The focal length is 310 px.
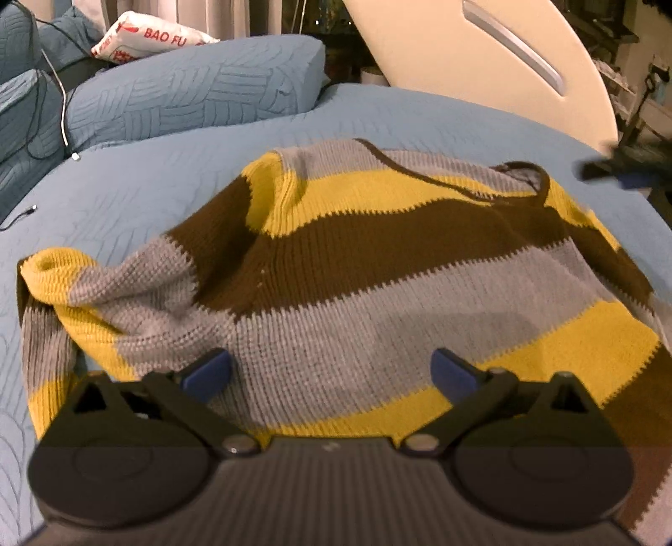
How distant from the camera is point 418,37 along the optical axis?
0.603 meters

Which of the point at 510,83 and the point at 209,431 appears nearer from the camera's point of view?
the point at 209,431

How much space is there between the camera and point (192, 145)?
1.203 feet

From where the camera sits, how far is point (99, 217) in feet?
0.828

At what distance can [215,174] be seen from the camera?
29.6cm

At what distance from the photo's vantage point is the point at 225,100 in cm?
42.3

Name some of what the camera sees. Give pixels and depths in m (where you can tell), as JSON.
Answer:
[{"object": "blue pillow", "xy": [197, 92], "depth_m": 0.415}, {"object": "knitted sweater", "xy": [378, 269]}, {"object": "blue bed cover", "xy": [125, 201], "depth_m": 0.268}, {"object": "cream footboard", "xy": [482, 63], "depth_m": 0.611}, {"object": "white printed bag", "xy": [147, 35]}]

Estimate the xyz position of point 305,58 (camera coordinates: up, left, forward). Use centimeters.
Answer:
(40.3, 5.1, 44.6)

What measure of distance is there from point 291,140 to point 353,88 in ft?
1.107

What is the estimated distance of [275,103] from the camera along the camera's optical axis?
16.96 inches

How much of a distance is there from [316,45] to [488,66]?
0.481m

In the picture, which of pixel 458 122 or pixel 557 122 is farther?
pixel 557 122

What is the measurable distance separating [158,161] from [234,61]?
0.789ft

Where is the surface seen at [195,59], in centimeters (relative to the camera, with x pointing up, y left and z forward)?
(41.4, 25.3, 41.7)

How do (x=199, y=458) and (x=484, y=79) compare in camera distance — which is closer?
(x=199, y=458)

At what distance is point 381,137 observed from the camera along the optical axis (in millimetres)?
381

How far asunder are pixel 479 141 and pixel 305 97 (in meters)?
0.295

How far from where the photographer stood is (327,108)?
18.19 inches
